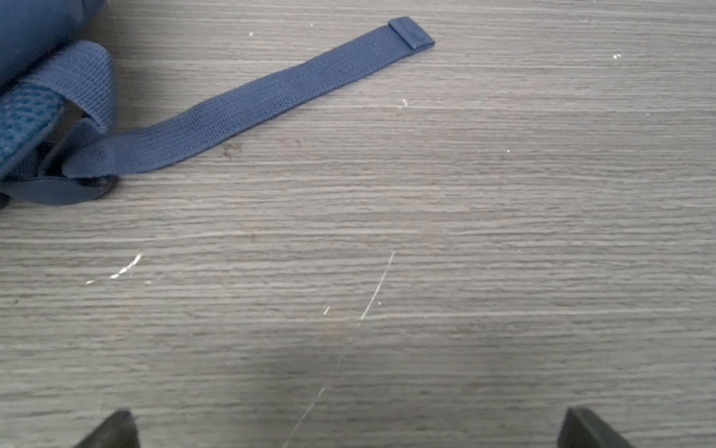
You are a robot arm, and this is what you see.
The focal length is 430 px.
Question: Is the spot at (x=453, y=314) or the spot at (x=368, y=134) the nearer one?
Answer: the spot at (x=453, y=314)

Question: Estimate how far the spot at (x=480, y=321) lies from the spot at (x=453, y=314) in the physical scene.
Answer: roughly 0.4 inches

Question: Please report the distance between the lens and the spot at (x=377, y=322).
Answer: roughly 6.2 inches

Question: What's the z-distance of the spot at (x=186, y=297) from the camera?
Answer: roughly 6.3 inches

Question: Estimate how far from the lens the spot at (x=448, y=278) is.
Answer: roughly 6.6 inches

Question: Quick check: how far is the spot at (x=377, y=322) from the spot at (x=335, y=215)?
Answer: roughly 1.7 inches

